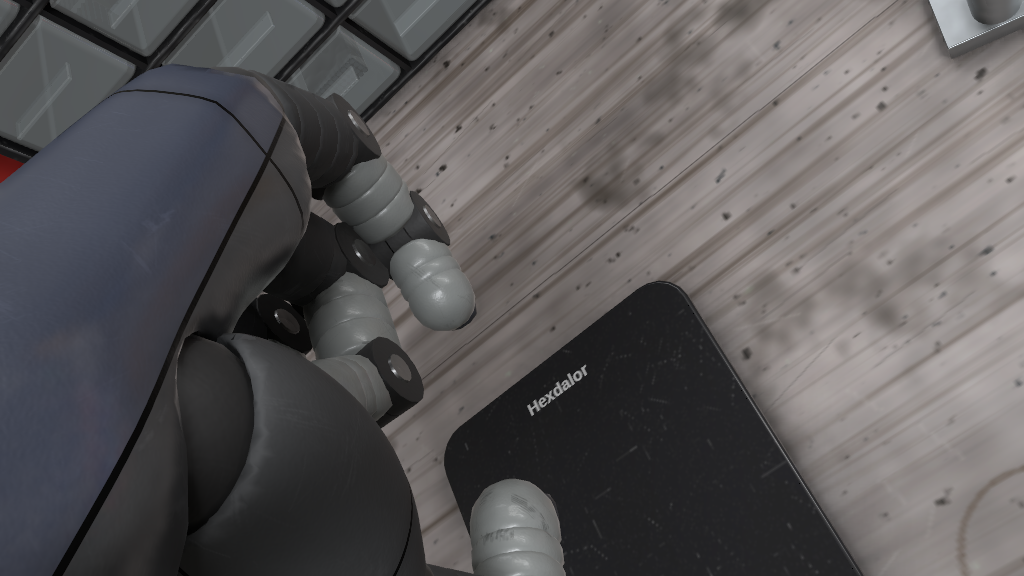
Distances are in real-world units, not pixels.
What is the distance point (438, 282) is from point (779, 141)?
12.93 inches

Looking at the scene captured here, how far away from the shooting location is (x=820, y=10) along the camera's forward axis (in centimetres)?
47.7

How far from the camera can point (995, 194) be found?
40.1 cm

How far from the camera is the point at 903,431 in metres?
0.40

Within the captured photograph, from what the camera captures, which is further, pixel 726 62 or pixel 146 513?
pixel 726 62

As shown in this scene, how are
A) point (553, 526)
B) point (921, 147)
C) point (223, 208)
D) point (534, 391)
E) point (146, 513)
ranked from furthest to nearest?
point (534, 391) → point (921, 147) → point (553, 526) → point (223, 208) → point (146, 513)

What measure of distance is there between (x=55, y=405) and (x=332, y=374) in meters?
0.08

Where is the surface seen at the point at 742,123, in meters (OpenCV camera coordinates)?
(0.122, -0.087, 0.485)

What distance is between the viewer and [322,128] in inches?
6.26

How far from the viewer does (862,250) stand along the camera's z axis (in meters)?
0.43

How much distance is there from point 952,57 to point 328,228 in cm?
35.9

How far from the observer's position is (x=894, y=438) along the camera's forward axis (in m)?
0.40

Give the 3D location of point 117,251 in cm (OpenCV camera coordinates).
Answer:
(-4.0, -0.4, 9.4)

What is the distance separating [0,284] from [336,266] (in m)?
0.10

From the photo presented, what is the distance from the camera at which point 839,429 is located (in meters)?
0.41

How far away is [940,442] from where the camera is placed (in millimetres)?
385

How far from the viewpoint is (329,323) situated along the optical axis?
0.17 metres

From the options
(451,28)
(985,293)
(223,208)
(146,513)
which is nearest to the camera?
(146,513)

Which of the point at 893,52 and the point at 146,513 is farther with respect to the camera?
the point at 893,52

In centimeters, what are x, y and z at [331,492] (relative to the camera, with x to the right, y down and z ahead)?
(-2.0, 2.3, 10.2)

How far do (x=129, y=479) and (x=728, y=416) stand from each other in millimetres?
372

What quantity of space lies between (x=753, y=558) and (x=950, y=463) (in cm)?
9.1

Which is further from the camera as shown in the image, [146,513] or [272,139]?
[272,139]
